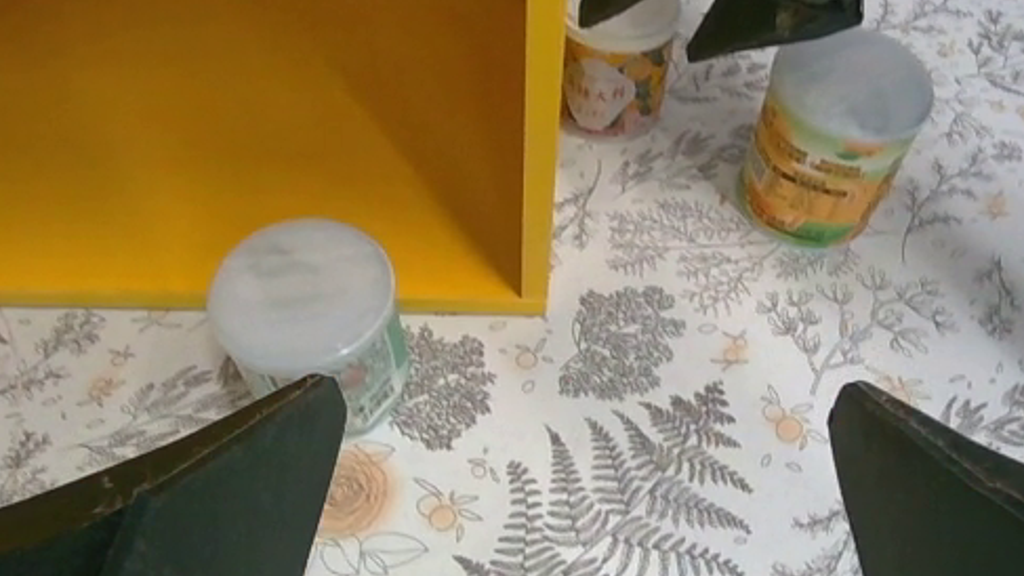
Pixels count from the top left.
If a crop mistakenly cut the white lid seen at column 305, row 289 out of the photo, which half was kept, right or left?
right

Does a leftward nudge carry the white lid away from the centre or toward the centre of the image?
away from the centre

